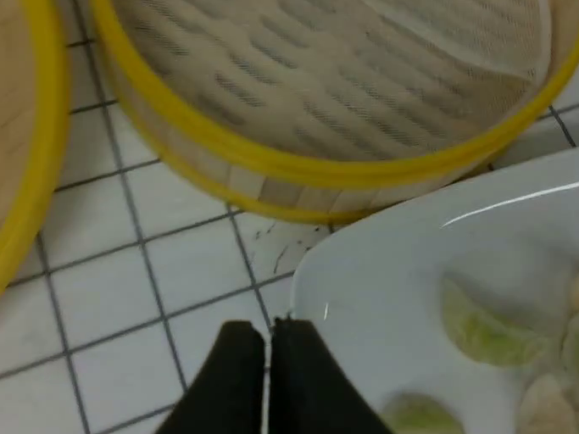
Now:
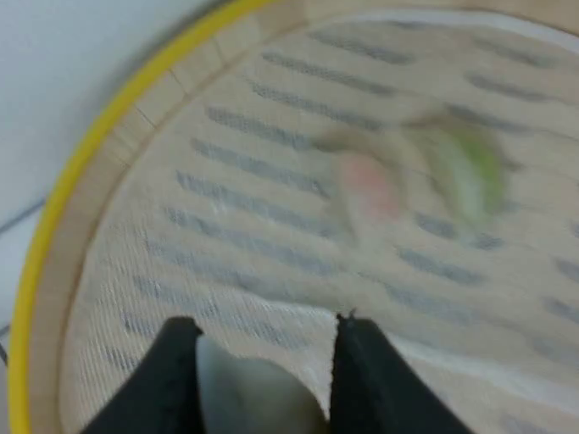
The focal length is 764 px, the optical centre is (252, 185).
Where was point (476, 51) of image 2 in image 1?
out of view
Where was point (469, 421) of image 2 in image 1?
[342, 19]
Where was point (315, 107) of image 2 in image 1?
out of view
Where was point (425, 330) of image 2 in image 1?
out of view
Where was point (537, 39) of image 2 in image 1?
out of view
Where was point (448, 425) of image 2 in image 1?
on the gripper
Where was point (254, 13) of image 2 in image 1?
out of view
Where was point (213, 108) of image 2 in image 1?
out of view
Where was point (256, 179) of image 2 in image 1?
out of view
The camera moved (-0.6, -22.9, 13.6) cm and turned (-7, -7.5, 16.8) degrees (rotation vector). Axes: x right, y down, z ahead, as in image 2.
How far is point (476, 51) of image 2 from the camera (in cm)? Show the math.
Same point in image 1: out of view, so can't triangulate
Depth ≈ 27.4 cm
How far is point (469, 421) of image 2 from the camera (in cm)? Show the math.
Same point in image 1: (342, 19)
Lens distortion: small
Without the rotation = (342, 19) rotated by (7, 7.5, -16.8) degrees = (380, -121)
Disparity in y = -121 − 421 = -542 px
Pixels from centre = -121 − 185 = -306 px
Depth = (focal length × move down − pixels from centre × move ahead) / disparity = (764 × (-22.9) − (-306) × 13.6) / (-542) = (-17495.6 − (-4161.6)) / (-542) = -13334 / (-542) = 24.6 cm
